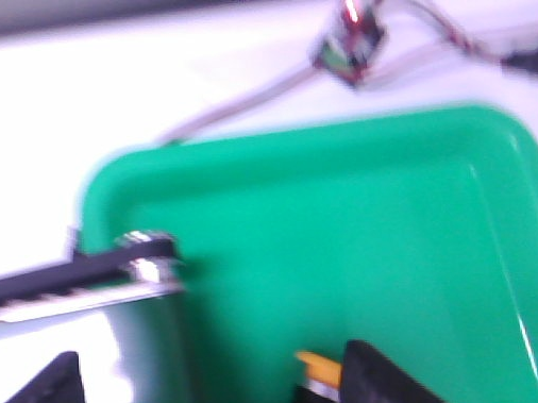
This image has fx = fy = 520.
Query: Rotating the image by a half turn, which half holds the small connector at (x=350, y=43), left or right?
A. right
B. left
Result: B
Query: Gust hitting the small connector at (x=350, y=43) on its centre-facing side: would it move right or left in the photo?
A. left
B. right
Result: B
